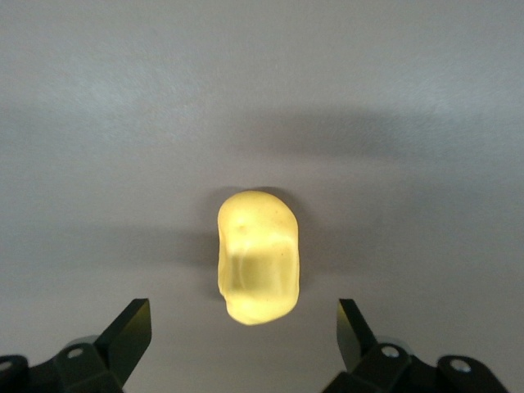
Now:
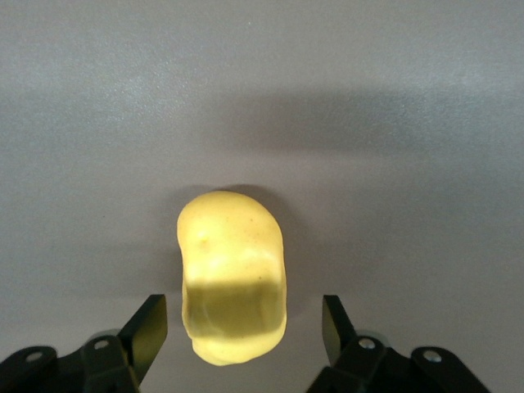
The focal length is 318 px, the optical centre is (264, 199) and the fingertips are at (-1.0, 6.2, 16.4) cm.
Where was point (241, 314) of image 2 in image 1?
[267, 283]
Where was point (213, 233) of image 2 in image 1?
[249, 220]
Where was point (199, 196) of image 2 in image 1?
[235, 194]
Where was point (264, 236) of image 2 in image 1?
[286, 223]
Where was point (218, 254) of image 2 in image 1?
[252, 235]
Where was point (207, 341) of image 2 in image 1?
[240, 303]
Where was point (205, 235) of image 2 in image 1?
[243, 222]
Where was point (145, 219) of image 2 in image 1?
[189, 212]
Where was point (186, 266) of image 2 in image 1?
[226, 245]
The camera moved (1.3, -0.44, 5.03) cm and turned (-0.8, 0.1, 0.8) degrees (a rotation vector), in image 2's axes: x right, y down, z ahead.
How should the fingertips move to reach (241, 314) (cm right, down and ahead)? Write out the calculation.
Match in image 1: (267, 283)
Lens distortion: small
Without the rotation = (267, 283) rotated by (0.8, -0.1, -0.8) degrees = (268, 278)
Disparity in y = 278 − 314 = -36 px
Pixels from centre = 278 − 199 = 79 px
Depth = (focal length × move down − pixels from centre × move ahead) / disparity = (318 × (-0.44) − 79 × 5.03) / (-36) = (-139.92 − 397.37) / (-36) = -537.29 / (-36) = 14.9 cm
Right of the camera = (x − centre x) × depth / focal length = (241 − 264) × 14.9 / 318 = -1.1 cm
Down from the camera = (y − centre y) × depth / focal length = (314 − 199) × 14.9 / 318 = 5.4 cm
Offset = (right, down, depth) − fingertips = (-1.1, 5.4, 14.9) − (-1.0, 6.2, 16.4) = (-0.1, -0.8, -1.5) cm
Is that point where the fingertips would close? yes
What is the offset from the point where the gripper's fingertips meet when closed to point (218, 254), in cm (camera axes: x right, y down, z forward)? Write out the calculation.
Match in image 1: (252, 235)
Lens distortion: small
Without the rotation = (252, 235) rotated by (0.8, -0.1, -0.8) degrees = (252, 231)
Disparity in x = 252 − 218 = 34 px
Pixels from centre = 252 − 264 = -12 px
Depth = (focal length × move right − pixels from centre × move ahead) / disparity = (318 × 1.3 − (-12) × 5.03) / 34 = (413.4 − (-60.36)) / 34 = 473.76 / 34 = 13.9 cm
Right of the camera = (x − centre x) × depth / focal length = (218 − 264) × 13.9 / 318 = -2.0 cm
Down from the camera = (y − centre y) × depth / focal length = (254 − 199) × 13.9 / 318 = 2.4 cm
Offset = (right, down, depth) − fingertips = (-2.0, 2.4, 13.9) − (-1.0, 6.2, 16.4) = (-1.0, -3.8, -2.5) cm
Is that point where the fingertips would close? no
